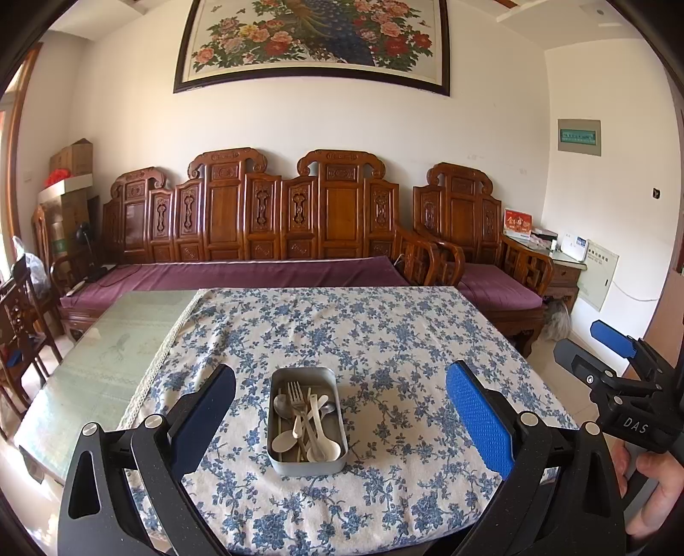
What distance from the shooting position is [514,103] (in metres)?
1.304

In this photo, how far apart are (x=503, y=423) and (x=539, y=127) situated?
248.9 cm

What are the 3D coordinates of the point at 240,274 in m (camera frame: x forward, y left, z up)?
(1.301, 0.529, 0.085)

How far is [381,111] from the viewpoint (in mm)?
1347

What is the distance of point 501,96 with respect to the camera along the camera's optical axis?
1.289 m

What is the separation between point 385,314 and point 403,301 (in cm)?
11.9

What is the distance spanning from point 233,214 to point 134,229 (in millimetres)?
787

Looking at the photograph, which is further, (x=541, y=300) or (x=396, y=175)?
(x=396, y=175)

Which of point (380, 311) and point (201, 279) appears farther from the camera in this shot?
point (201, 279)

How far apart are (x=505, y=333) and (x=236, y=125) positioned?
1.965 m

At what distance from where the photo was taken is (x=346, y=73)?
1.203m

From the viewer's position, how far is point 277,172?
145.7 centimetres

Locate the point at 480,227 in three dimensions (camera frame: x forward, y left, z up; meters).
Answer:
(1.611, -0.964, 0.440)

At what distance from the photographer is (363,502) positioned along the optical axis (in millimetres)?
302

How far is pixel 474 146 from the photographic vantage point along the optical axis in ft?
4.817

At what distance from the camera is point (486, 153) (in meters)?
1.490

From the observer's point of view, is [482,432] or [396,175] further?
[396,175]

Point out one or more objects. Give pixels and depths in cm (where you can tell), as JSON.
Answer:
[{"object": "glass-topped table", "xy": [111, 338]}, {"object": "blue-flowered tablecloth", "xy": [385, 334], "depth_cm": 71.0}, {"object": "grey metal tin", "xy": [329, 377], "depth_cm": 50.6}, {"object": "carved wooden sofa", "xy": [257, 214], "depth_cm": 145.9}, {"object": "wooden chair", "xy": [22, 325]}, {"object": "metal fork", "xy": [296, 396], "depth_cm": 48.5}]
